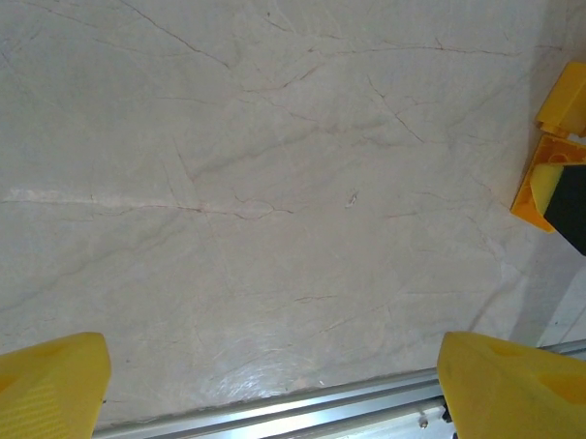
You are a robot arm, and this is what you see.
How far do I need to slide sideways to line up with the aluminium rail @ [286, 415]? [millimeters] Leave out the unit. Positive means right.

+12

Along the approach vector, what's the offset from the TCP to the aluminium rail @ [286, 415]? [millimeters] Leave out the unit.

131

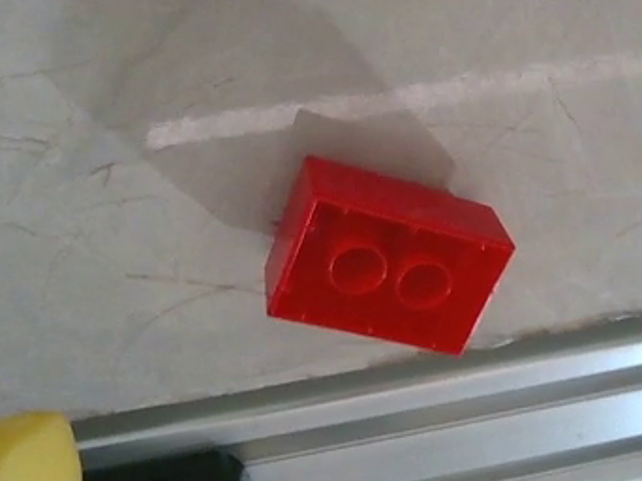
Along the approach vector, what's the offset from the TCP to the lone red brick @ [389, 252]? [millimeters] Leave out the unit.

70

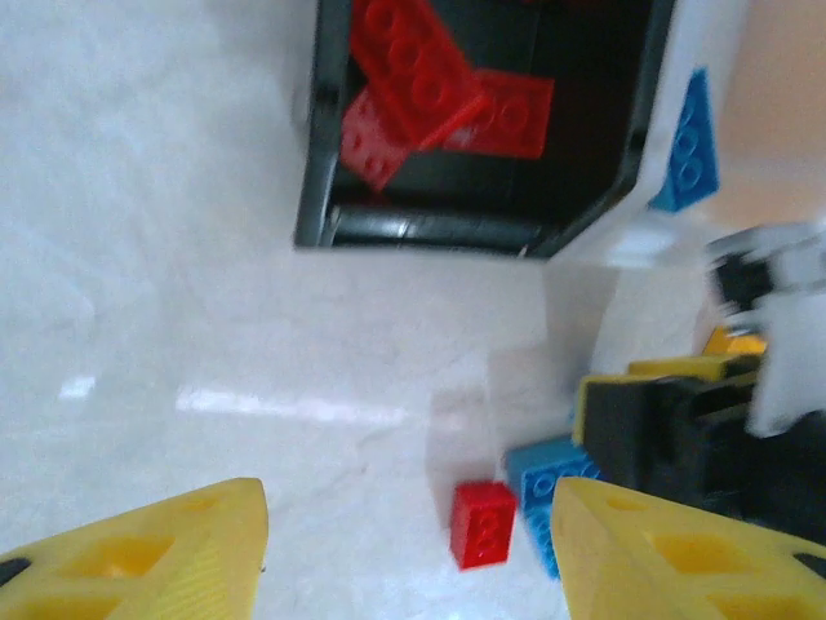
Along the approach vector, what's the offset from the TCP to the black bin @ [311, 194]? [millimeters] Leave out the unit.

104

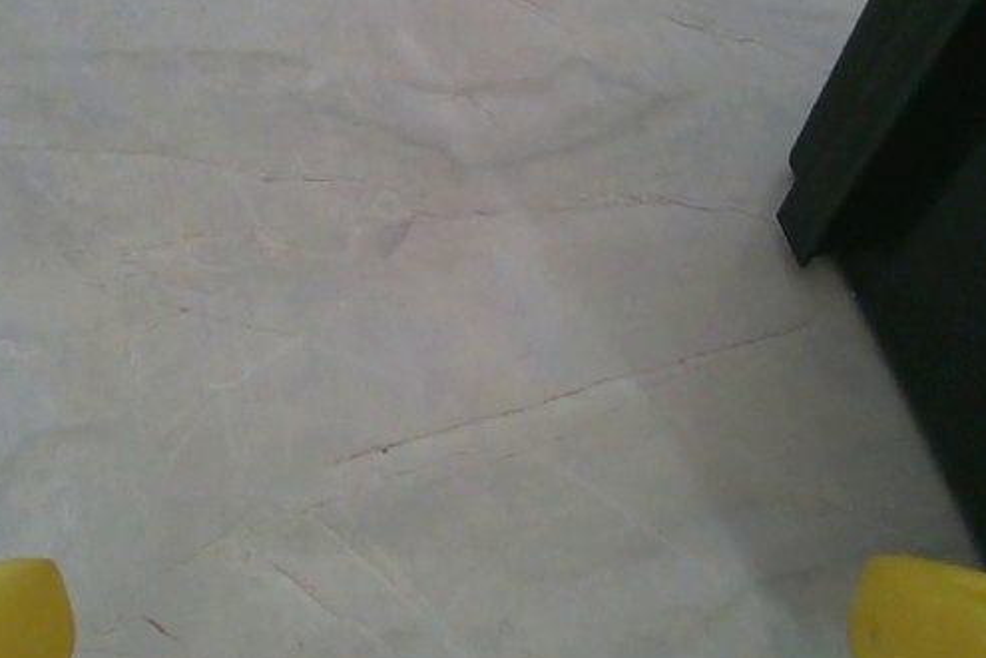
Along the approach vector, what's the offset from the TCP to the black bin @ [983, 204]? [millimeters] Leave out the unit.

47

